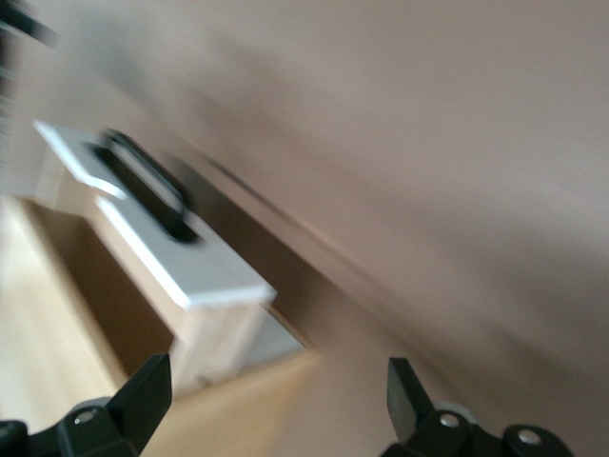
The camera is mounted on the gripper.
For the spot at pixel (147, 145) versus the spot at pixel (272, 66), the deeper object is the spot at pixel (147, 145).
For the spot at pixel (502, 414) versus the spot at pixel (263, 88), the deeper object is the spot at pixel (263, 88).
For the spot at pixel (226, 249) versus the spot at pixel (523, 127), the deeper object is the spot at pixel (226, 249).
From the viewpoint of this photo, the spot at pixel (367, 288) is 34 centimeters away.
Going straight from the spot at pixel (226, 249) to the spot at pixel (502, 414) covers 25 centimeters.
